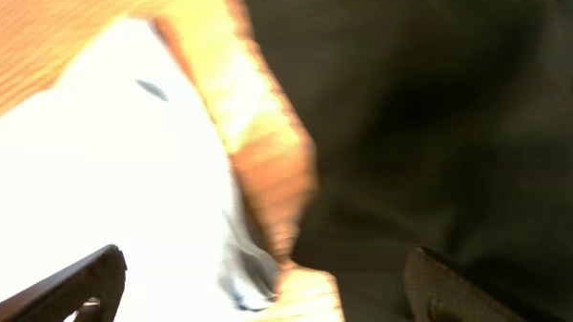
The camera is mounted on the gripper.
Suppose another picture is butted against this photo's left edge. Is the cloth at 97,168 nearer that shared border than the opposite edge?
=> yes
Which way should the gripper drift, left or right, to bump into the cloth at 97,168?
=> left
